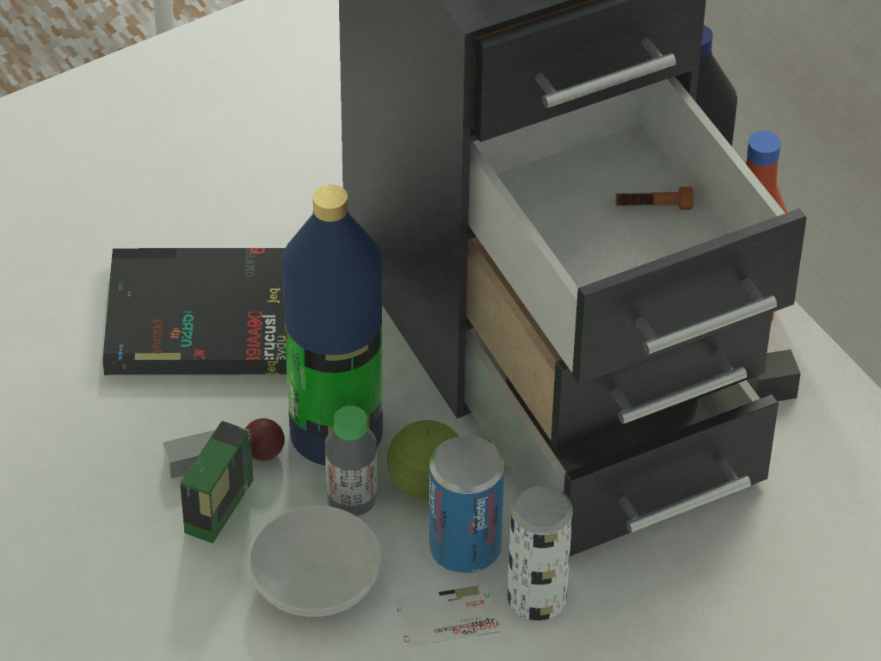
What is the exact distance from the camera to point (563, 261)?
254.2 centimetres

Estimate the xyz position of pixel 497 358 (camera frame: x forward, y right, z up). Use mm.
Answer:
(2622, 52, -25)

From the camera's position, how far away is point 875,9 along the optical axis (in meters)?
2.86

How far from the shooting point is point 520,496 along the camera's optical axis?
2.51 m

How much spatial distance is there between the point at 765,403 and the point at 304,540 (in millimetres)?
435

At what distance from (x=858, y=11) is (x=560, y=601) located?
0.71 meters

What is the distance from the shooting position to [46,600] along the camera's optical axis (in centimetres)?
259.7

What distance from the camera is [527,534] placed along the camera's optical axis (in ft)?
8.19

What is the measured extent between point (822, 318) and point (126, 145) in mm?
792

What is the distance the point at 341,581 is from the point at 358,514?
0.08m

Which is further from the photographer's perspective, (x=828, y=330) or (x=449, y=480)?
(x=828, y=330)

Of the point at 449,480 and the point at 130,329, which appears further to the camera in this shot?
the point at 130,329

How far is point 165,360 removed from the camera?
2766mm

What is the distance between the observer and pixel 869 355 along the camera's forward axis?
3140mm

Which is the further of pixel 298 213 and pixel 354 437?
pixel 298 213

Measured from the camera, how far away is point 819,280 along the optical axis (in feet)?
10.40

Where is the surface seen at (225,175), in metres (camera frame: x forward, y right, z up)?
(2.966, -0.220, 0.159)

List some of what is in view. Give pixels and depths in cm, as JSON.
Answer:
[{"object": "box", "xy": [217, 481], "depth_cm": 259.8}, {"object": "bolt", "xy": [658, 198], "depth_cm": 257.7}]
